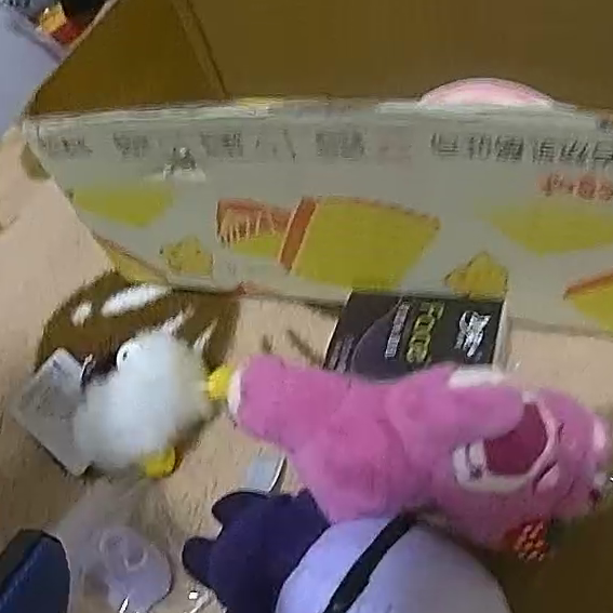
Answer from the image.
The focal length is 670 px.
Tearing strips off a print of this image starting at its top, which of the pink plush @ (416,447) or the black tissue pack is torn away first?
the black tissue pack
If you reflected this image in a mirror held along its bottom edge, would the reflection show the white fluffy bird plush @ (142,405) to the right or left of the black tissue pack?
left
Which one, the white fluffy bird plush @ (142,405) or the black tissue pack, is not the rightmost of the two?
the white fluffy bird plush
